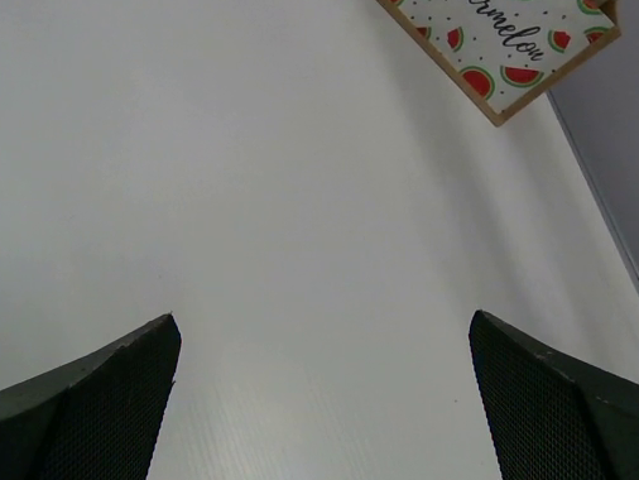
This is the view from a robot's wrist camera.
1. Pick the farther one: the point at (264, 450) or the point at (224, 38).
the point at (224, 38)
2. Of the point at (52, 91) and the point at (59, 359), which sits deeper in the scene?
the point at (52, 91)
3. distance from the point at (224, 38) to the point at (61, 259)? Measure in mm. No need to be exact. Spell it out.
two hundred thirty-four millimetres
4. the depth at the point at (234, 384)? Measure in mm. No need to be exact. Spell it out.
three hundred seventeen millimetres
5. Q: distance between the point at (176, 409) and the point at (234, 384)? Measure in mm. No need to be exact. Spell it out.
forty millimetres
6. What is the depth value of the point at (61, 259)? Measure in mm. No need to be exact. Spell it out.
two hundred ninety-two millimetres
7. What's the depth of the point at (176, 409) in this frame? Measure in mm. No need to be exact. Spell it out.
two hundred ninety-three millimetres
